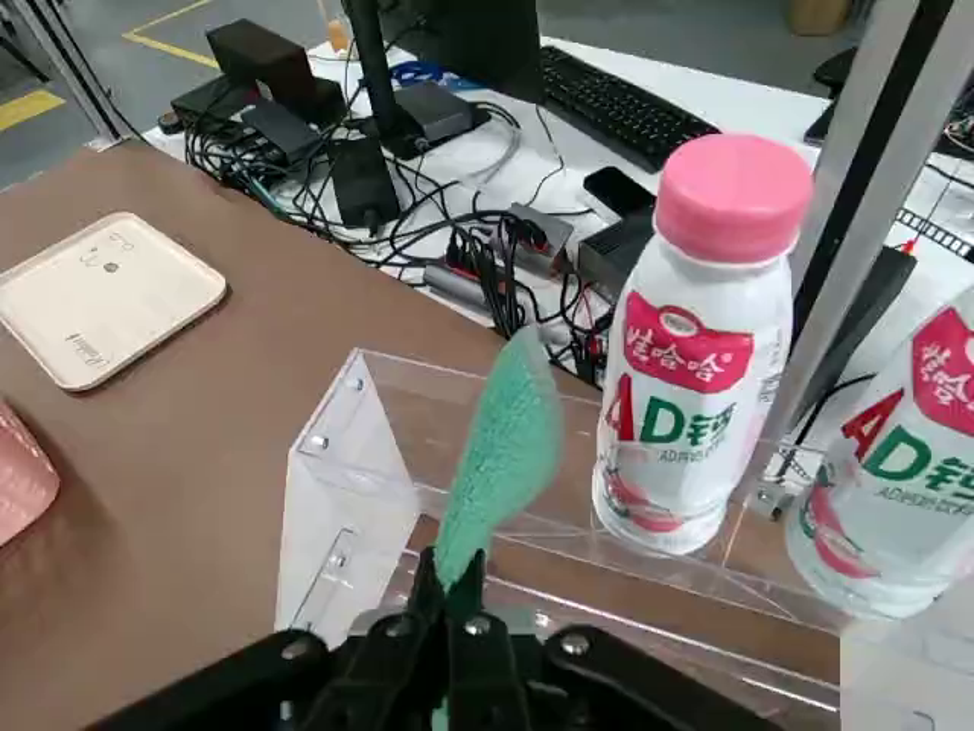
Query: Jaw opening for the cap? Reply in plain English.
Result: For the cap, the width is 37 millimeters.
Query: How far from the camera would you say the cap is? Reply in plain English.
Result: By my estimate, the cap is 154 millimeters from the camera.
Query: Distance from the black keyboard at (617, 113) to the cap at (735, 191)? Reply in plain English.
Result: Measured point to point, the cap at (735, 191) and the black keyboard at (617, 113) are 837 millimeters apart.
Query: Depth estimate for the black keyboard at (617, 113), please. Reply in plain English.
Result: Measured from the camera, the black keyboard at (617, 113) is 904 millimeters away.
